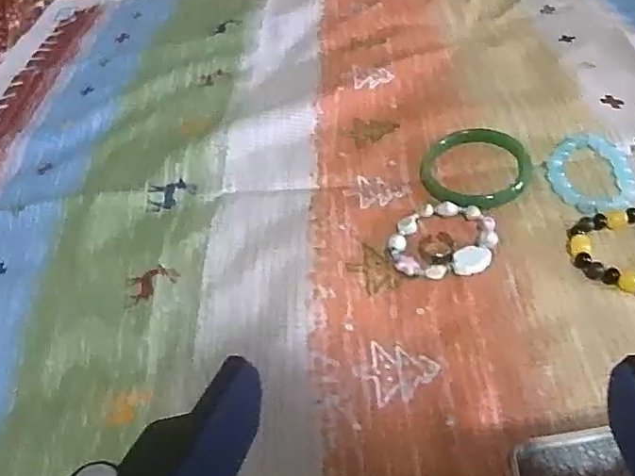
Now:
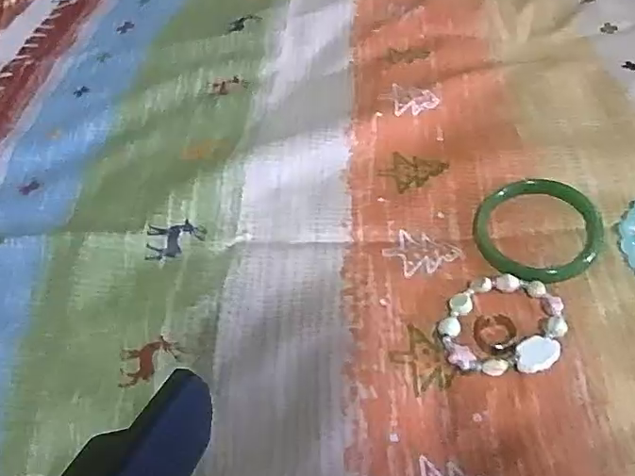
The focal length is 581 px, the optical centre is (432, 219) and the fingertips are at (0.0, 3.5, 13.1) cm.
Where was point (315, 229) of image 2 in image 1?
[287, 179]
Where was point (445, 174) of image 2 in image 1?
[397, 132]
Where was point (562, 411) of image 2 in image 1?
[494, 304]
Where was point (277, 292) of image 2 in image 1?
[256, 226]
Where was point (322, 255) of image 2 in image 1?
[292, 198]
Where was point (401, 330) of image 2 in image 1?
[357, 247]
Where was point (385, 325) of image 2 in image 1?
[343, 243]
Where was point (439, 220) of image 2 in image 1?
[391, 166]
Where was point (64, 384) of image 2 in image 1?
[76, 310]
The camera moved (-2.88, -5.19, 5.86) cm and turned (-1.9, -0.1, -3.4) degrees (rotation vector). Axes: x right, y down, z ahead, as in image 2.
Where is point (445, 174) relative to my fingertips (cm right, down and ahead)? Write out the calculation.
Match in image 1: (397, 132)
Lens distortion: small
With the camera's turn undone = (397, 132) rotated by (1.9, 0.1, 3.4) degrees = (404, 110)
Parallax in y = 110 − 174 = -64 px
Pixels from centre = 110 − 219 = -109 px
Depth = (focal length × move down − pixels from centre × move ahead) ÷ parallax = (581 × (-5.19) − (-109) × 5.86) ÷ (-64) = (-3015.39 − (-638.74)) ÷ (-64) = -2376.65 ÷ (-64) = 37.1 cm
Right of the camera = (x − centre x) × depth ÷ focal length = (445 − 432) × 37.1 ÷ 581 = 0.8 cm
Down from the camera = (y − centre y) × depth ÷ focal length = (174 − 219) × 37.1 ÷ 581 = -2.9 cm
From the fingertips = (right, down, depth) − fingertips = (0.8, -2.9, 37.1) − (0.0, 3.5, 13.1) = (0.8, -6.4, 24.0) cm
Would the fingertips close on that exact spot? no
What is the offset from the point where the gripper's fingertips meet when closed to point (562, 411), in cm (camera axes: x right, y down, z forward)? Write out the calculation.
Match in image 1: (494, 304)
Lens distortion: too large to triangulate
Estimated depth ≈ 25.4 cm
Right of the camera ≈ 6.0 cm
Down from the camera ≈ 8.9 cm
From the fingertips = (right, down, depth) − fingertips = (6.0, 8.9, 25.4) − (0.0, 3.5, 13.1) = (6.0, 5.4, 12.3) cm
Would the fingertips close on that exact spot? no
